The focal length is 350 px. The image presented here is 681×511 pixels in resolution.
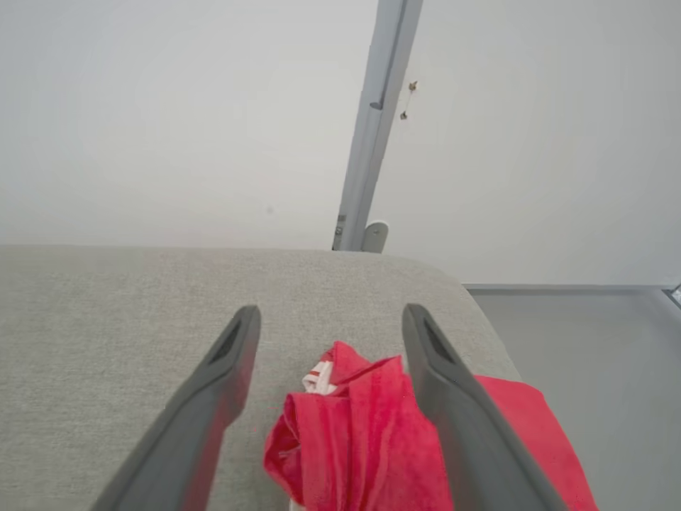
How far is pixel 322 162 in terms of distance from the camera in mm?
504

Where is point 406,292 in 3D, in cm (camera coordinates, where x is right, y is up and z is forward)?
(7.2, -4.0, 38.6)

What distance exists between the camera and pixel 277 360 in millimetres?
285

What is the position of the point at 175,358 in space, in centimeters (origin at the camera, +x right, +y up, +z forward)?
(-12.8, -8.0, 26.6)

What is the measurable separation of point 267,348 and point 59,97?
35.5 centimetres

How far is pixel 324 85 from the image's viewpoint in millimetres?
434

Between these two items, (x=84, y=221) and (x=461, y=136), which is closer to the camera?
(x=84, y=221)

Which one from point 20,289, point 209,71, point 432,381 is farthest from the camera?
point 209,71

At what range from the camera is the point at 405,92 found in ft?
1.762

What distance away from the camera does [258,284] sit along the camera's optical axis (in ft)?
1.140

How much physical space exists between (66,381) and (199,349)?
3.60 inches

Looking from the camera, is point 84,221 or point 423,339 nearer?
point 423,339

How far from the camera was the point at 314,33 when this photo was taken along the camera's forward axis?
393 millimetres

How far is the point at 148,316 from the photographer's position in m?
0.290

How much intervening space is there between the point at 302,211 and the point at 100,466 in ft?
1.343

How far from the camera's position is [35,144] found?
1.245ft

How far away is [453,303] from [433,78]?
353mm

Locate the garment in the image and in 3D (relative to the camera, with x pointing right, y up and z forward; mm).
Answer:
[367, 433], at (16, -104, 206)
